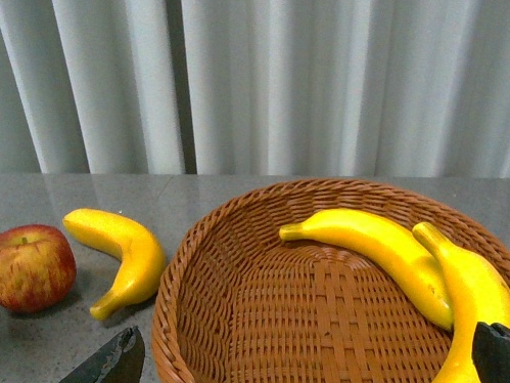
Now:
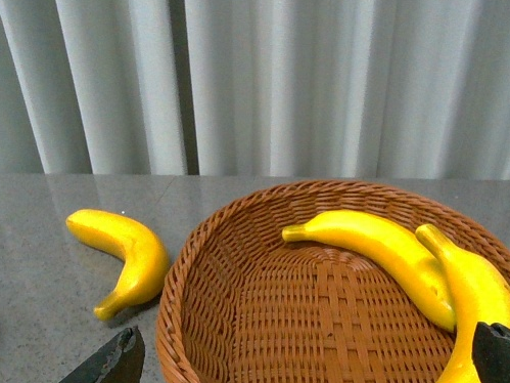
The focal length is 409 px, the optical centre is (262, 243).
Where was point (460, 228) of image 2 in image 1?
[457, 226]
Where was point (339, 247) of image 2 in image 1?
[337, 245]
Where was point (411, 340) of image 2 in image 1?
[408, 339]
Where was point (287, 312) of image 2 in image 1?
[284, 311]
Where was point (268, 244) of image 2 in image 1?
[265, 243]
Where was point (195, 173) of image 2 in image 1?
[193, 172]
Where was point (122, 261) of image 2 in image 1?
[118, 261]
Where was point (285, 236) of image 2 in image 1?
[282, 234]
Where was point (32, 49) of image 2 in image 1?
[28, 48]
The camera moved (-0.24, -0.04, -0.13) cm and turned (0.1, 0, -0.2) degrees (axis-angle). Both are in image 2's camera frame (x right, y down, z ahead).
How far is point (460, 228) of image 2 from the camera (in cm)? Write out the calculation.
Same point in image 1: (457, 226)
Lens distortion: small
With the camera's turn undone = (457, 226) rotated by (-0.1, 0, 0.2) degrees = (457, 227)
Disparity in x = 457 - 460 = -3 px, too small to triangulate
Depth by eye ≈ 35.0 cm
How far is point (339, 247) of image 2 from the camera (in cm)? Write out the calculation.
Same point in image 1: (337, 245)
Lens distortion: small
With the camera's turn undone = (337, 245) rotated by (-0.1, 0, 0.2) degrees = (337, 246)
Disparity in x = 337 - 339 = -2 px, too small to triangulate
Depth by eye ≈ 40.8 cm
